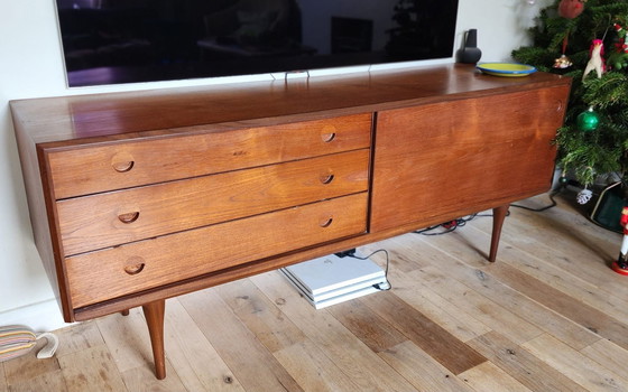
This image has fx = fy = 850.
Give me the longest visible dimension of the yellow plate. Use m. 0.21
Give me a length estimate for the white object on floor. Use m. 0.34
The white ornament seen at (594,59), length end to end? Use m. 0.16
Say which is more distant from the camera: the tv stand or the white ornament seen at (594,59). white ornament
